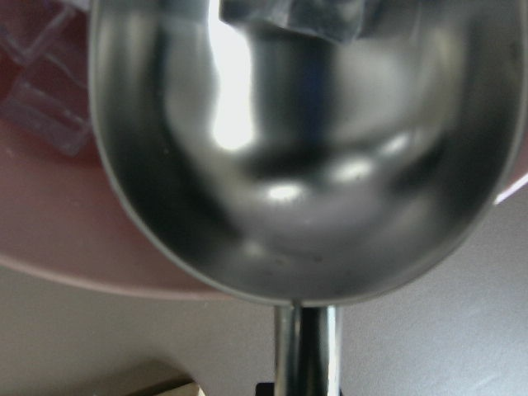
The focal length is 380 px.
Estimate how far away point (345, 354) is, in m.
0.231
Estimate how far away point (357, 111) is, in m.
0.109
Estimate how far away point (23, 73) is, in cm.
10.6
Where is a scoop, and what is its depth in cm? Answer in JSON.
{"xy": [305, 171], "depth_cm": 10.9}
